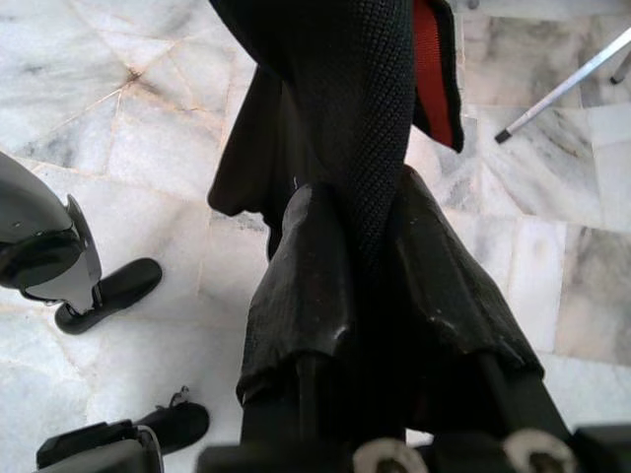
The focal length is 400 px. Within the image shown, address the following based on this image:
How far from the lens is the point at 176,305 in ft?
2.447

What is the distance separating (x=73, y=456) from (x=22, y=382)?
45.3 cm

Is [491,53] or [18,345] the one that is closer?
[18,345]

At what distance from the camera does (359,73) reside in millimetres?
64

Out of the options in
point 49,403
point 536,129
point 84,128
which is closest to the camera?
point 49,403

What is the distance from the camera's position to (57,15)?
3.055 ft

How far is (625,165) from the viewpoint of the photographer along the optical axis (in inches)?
39.75

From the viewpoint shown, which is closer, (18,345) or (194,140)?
(18,345)

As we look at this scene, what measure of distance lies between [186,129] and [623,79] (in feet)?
3.909

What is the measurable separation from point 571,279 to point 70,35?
4.190 feet

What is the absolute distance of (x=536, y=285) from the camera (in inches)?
34.42

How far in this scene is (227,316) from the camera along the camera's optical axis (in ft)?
2.482

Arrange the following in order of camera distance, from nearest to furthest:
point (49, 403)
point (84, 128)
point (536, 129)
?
point (49, 403), point (84, 128), point (536, 129)

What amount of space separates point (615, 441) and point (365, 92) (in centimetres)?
6.5

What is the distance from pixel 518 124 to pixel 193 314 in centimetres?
85.5

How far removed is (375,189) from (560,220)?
3.407 feet

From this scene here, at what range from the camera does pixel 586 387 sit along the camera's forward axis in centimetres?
81.7

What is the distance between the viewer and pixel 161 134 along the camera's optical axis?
2.844 ft

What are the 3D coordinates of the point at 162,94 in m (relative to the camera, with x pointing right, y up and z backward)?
(-0.349, 0.316, -0.903)

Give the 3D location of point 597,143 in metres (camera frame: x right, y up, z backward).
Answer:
(0.733, 0.231, -1.022)

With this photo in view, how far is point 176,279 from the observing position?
0.763 metres

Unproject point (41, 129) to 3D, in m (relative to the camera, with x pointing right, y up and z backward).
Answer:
(-0.574, 0.216, -0.829)

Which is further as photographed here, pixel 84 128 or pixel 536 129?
pixel 536 129
